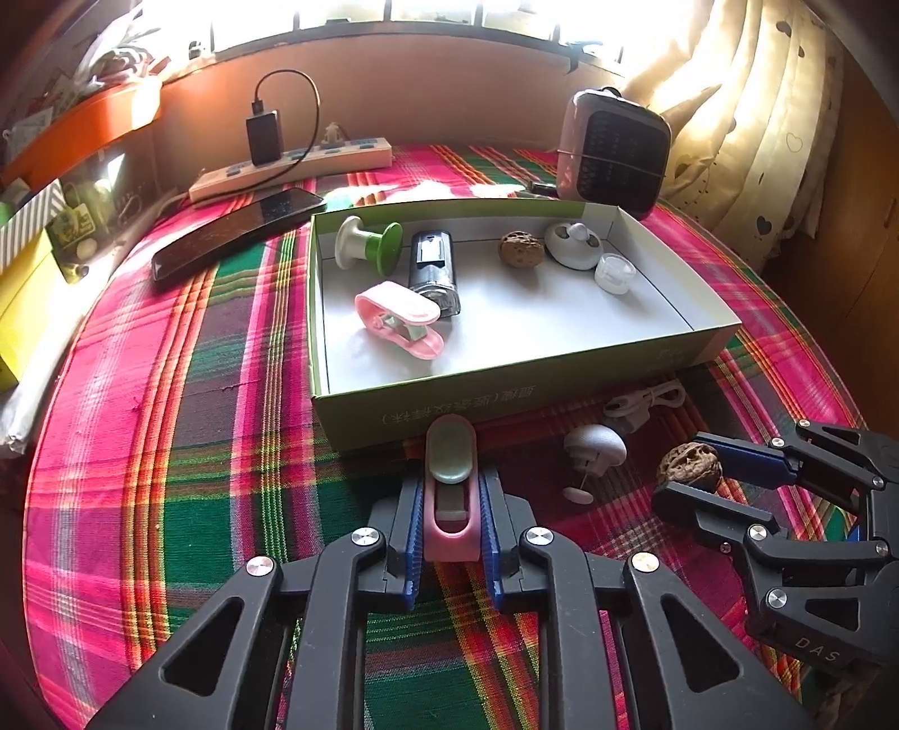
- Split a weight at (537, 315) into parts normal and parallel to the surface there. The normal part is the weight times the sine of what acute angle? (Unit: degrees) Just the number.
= 89
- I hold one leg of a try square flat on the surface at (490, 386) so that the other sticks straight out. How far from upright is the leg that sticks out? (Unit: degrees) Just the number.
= 88
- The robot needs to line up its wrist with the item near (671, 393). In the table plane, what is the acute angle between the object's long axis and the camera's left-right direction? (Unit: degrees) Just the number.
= 13
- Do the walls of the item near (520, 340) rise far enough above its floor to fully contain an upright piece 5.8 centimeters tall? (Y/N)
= N
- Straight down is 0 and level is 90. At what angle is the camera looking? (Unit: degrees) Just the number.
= 41
